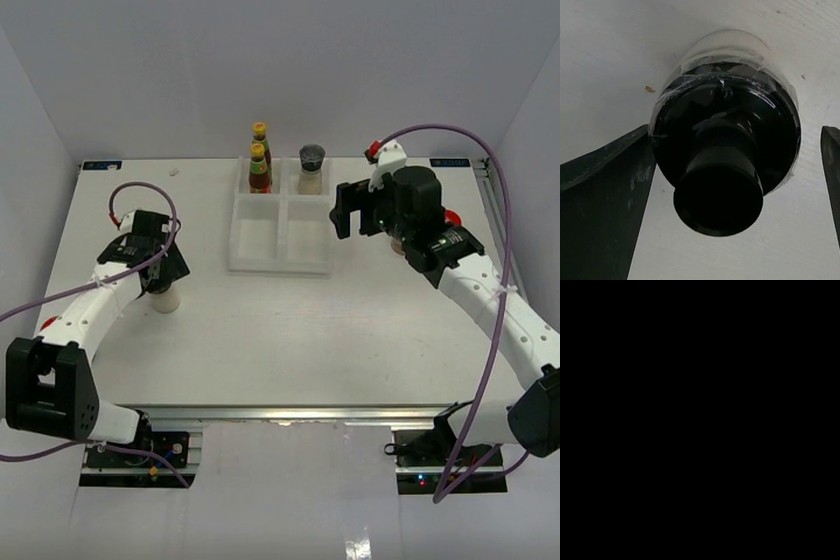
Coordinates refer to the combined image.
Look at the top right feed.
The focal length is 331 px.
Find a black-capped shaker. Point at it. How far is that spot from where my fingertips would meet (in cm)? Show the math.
Where the fingertips would meet: at (738, 132), depth ≈ 14.9 cm
Black-capped shaker: at (726, 143), depth ≈ 10.8 cm
Forward = object depth - fingertip depth = 10.8 - 14.9 = -4.1 cm
Right of the fingertips ≈ -0.3 cm
Down from the fingertips ≈ -0.1 cm
Straight-line distance = sqrt(forward^2 + right^2 + down^2) = sqrt((-4.1)^2 + (-0.3)^2 + (-0.1)^2) = 4.1 cm
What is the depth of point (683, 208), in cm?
9.6
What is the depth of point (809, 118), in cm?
23.7
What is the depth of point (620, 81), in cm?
22.4
